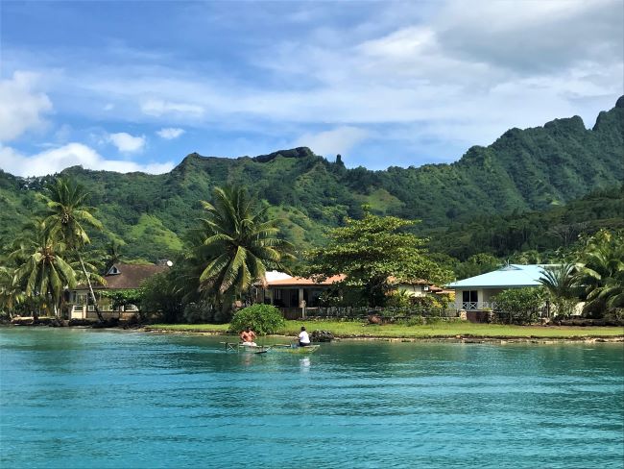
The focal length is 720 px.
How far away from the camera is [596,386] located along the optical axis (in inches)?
1137

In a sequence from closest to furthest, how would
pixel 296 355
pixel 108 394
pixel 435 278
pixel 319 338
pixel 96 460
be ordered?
1. pixel 96 460
2. pixel 108 394
3. pixel 296 355
4. pixel 319 338
5. pixel 435 278

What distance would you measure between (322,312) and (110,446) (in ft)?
143

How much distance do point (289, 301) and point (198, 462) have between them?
179ft

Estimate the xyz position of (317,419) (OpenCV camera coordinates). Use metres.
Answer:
(0.17, 5.96, 23.36)

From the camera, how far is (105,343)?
5375 centimetres

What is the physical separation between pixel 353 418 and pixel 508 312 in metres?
36.3

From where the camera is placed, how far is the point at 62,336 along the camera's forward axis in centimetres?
6241

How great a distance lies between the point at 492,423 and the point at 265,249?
43974 millimetres

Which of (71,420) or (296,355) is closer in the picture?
(71,420)

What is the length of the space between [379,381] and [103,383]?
12012 mm

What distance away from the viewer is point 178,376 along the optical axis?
3350 cm

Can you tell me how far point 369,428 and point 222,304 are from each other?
151 feet

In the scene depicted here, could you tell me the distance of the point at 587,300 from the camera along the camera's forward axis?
5494cm

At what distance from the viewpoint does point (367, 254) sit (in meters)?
61.9

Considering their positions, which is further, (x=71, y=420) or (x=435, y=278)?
(x=435, y=278)

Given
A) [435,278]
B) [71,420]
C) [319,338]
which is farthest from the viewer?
[435,278]

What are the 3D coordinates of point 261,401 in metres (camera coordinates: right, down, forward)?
(-1.87, 6.19, 26.92)

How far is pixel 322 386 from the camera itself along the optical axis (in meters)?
30.0

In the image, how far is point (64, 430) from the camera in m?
22.4

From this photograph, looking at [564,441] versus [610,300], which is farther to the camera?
[610,300]

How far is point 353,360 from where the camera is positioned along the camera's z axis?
38.6 meters

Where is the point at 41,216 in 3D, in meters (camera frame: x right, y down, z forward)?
(-28.77, -1.89, 77.12)
